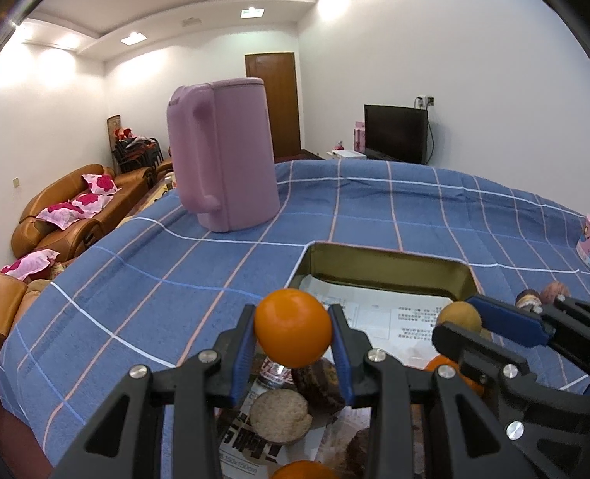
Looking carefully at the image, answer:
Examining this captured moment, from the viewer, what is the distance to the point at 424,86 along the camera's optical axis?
1282 millimetres

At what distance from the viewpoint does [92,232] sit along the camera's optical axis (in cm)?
139.9

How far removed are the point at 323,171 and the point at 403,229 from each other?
0.594 feet

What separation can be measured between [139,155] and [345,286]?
12.990 ft

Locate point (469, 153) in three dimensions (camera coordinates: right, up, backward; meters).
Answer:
(1.095, 0.559, -1.117)

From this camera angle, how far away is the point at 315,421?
11.5cm

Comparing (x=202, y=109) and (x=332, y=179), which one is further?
(x=332, y=179)

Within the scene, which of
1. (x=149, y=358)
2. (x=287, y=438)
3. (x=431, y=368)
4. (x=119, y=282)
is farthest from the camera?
(x=119, y=282)

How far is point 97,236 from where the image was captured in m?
1.47

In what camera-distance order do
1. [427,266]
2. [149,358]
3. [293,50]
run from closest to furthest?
[149,358] → [427,266] → [293,50]

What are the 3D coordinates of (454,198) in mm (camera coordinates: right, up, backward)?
(274, 73, -336)

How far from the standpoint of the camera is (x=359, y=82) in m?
2.06

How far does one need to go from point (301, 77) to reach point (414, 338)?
460.6 cm

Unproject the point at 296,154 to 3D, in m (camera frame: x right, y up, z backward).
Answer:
(0.024, 1.638, -4.369)

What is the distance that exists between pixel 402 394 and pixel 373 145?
2176mm

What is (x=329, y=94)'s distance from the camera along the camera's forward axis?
9.194ft

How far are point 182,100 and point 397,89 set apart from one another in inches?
80.15

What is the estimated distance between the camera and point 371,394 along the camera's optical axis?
62 millimetres

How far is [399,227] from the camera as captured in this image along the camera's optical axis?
31.4 centimetres

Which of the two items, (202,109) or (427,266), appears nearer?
(427,266)

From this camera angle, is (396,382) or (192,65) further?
(192,65)

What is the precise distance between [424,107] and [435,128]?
0.18 m

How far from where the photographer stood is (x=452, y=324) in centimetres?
8.9
